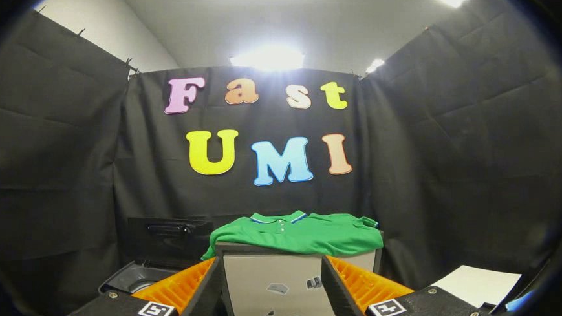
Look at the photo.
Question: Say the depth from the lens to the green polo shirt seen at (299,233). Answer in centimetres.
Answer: 45.4 centimetres

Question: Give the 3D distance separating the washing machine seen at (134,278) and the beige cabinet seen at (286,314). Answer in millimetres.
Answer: 549 millimetres

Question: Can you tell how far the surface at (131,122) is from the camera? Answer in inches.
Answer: 43.0 inches

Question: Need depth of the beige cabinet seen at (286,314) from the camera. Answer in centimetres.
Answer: 39.0 centimetres

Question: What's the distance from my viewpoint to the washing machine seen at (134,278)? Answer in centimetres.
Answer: 49.2 centimetres

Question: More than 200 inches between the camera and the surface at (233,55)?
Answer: no

